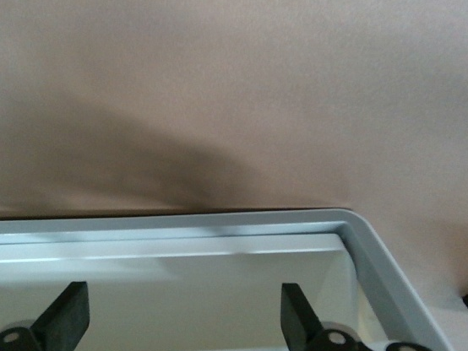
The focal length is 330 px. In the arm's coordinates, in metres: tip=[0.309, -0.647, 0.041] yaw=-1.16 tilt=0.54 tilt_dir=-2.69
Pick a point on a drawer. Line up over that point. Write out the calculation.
Drawer: pixel (186, 250)
Where the gripper would land: (185, 260)
Offset right in the image ≈ 0.001 m
Offset up in the image ≈ 0.005 m
Image right, in the arm's axes = (cos(yaw), sin(yaw)) = (cos(-1.16), sin(-1.16)) = (0.399, -0.917)
Image up, in the arm's axes = (-sin(yaw), cos(yaw)) = (0.917, 0.399)
Move = offset right * image right + offset up * image up = 0.001 * (0.399, -0.917) + 0.005 * (0.917, 0.399) = (0.005, 0.001) m
New position = tip + move = (0.309, -0.647) + (0.005, 0.001) = (0.314, -0.646) m
Length of the move = sqrt(0.005^2 + 0.001^2) = 0.005 m
Already lined up (within 0.02 m)? 0.005 < 0.02, so yes
